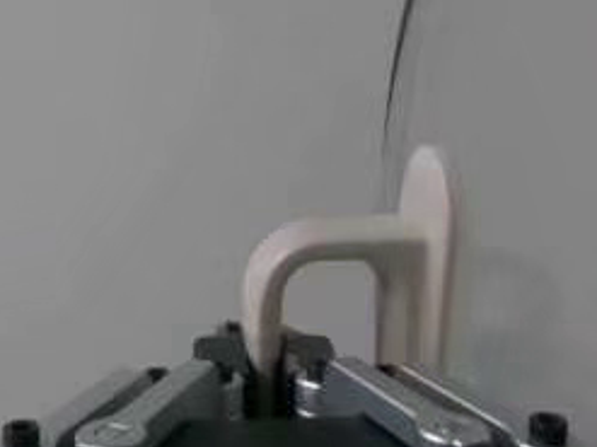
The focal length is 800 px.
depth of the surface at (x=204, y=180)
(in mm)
616
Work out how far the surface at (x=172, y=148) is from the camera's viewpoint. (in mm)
608
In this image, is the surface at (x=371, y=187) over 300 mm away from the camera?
Yes
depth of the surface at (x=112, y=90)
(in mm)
595
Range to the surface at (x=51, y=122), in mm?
601
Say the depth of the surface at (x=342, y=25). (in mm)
582
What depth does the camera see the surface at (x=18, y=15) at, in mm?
577
